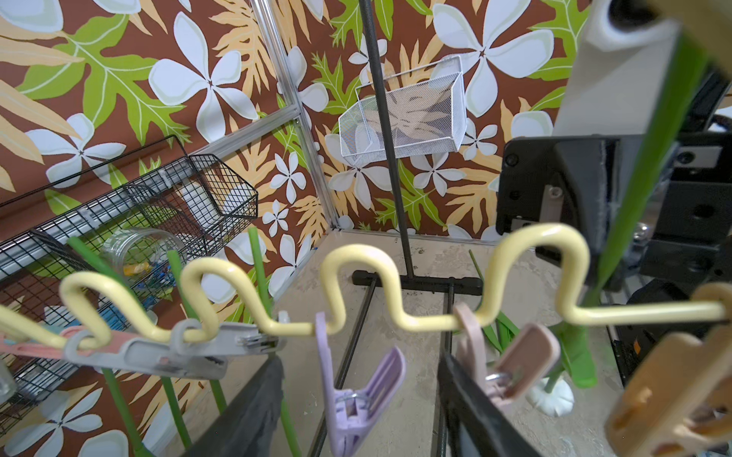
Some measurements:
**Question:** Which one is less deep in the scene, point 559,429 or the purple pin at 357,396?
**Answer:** purple pin at 357,396

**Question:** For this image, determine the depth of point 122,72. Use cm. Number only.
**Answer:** 41.5

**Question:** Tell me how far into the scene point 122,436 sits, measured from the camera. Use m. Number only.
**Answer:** 0.447

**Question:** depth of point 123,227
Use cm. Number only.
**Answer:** 41.7

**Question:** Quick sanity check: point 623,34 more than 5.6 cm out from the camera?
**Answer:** yes

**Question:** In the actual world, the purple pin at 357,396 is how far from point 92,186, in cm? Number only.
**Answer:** 52.5

